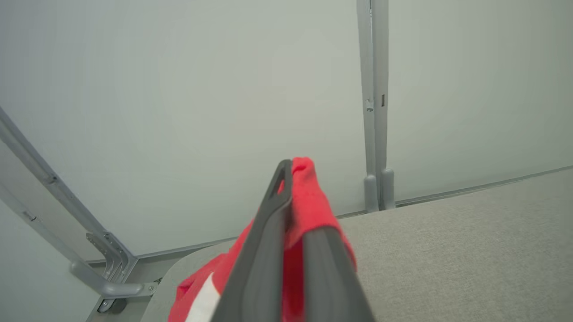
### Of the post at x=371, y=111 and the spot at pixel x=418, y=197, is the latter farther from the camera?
Yes

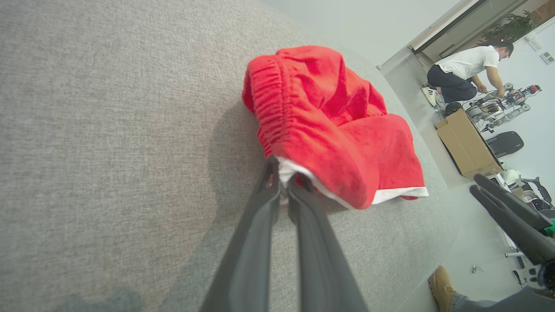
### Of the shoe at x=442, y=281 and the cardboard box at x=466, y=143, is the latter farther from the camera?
Yes

